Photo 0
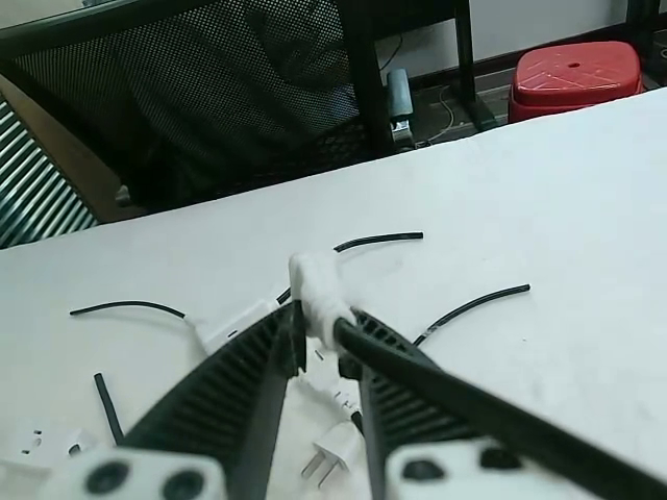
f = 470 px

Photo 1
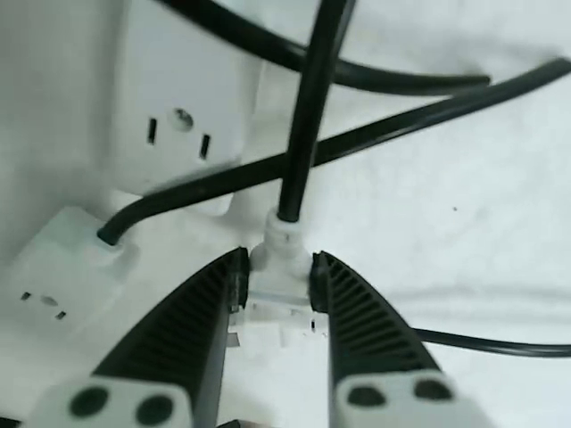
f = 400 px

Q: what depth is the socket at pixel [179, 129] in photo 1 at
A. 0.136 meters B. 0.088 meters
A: B.
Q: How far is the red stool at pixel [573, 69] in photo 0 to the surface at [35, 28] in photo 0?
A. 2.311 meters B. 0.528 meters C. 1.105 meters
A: C.
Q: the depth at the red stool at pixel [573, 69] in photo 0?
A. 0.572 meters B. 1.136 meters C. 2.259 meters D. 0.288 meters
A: B.
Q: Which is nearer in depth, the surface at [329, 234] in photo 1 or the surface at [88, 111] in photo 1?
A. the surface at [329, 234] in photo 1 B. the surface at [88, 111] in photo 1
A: B.
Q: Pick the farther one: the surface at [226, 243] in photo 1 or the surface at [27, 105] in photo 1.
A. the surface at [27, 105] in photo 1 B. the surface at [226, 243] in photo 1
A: B.
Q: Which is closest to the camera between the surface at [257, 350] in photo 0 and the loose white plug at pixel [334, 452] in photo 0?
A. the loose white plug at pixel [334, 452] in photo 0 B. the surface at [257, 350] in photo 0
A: B.
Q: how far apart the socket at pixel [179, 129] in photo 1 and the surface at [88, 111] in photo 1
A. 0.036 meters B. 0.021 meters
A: A.
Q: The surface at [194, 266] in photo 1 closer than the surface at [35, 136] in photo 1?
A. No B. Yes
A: A.
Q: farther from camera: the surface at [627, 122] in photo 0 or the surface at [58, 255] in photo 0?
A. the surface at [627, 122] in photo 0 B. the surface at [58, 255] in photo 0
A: B.
